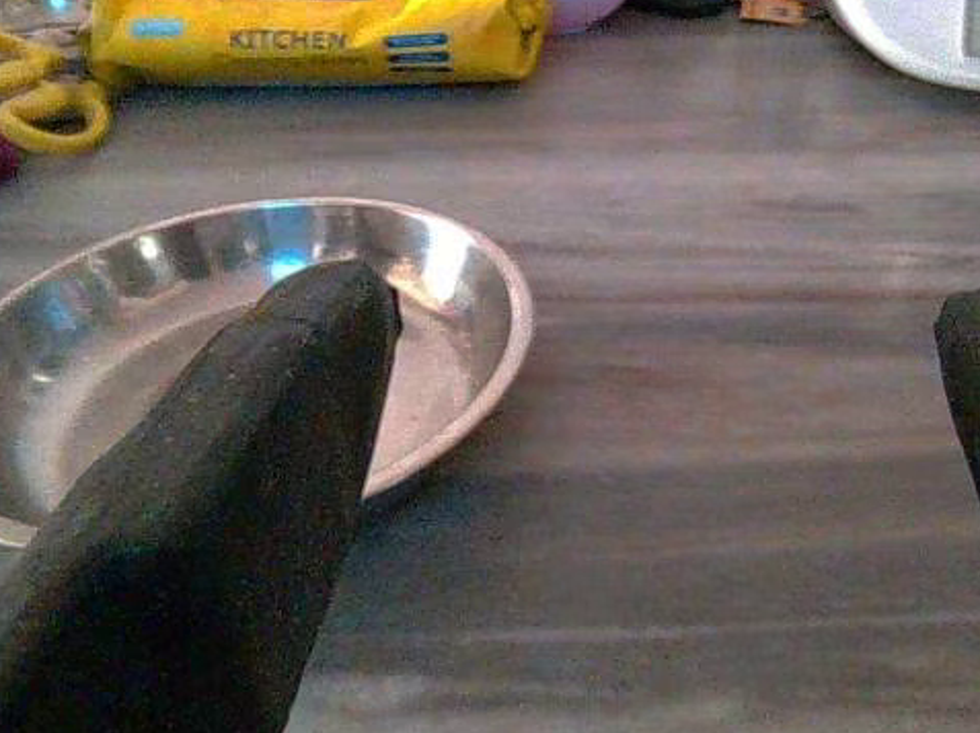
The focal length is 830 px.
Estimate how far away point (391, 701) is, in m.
0.164
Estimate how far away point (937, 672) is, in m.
0.169
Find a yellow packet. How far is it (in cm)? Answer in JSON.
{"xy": [446, 19], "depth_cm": 43.6}
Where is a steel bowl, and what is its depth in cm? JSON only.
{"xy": [54, 372], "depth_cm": 23.2}
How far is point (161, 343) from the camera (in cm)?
25.2
